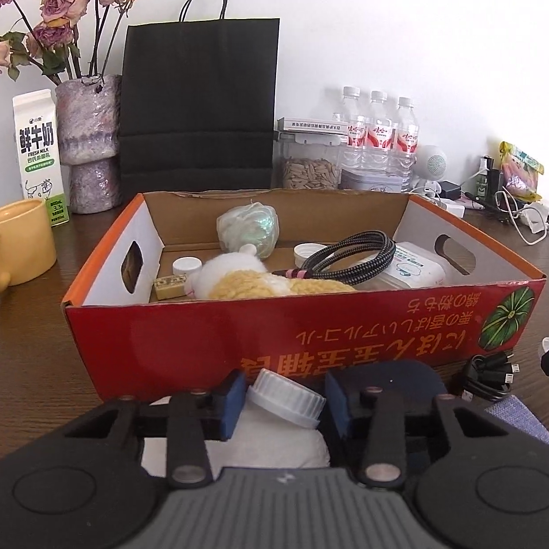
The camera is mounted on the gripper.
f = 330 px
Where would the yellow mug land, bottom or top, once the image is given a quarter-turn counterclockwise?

bottom

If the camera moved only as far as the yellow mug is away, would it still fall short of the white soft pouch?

no

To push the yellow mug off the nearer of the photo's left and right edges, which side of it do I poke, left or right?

right

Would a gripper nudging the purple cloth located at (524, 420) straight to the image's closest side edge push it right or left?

right

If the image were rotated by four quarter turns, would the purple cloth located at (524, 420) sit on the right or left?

right

